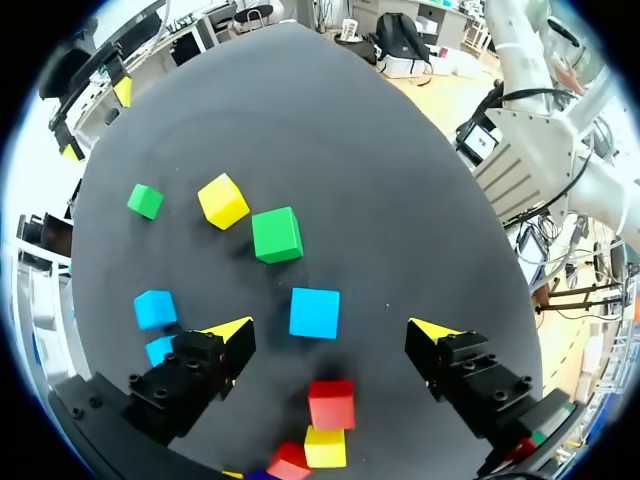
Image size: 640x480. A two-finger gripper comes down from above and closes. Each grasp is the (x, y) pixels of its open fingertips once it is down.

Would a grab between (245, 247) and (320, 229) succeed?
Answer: Yes

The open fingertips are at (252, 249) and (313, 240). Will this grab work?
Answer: Yes

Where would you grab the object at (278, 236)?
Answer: [[250, 247], [314, 232]]

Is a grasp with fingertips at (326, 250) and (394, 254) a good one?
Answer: No

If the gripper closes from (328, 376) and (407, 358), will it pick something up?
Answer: No

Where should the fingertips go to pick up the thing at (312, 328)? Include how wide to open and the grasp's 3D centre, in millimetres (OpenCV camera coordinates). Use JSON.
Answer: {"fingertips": [[281, 308], [352, 313]], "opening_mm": 52, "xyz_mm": [-9, 48, 147]}

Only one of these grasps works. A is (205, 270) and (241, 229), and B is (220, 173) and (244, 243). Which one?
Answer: B

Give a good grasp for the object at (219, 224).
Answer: [[206, 223], [253, 188]]

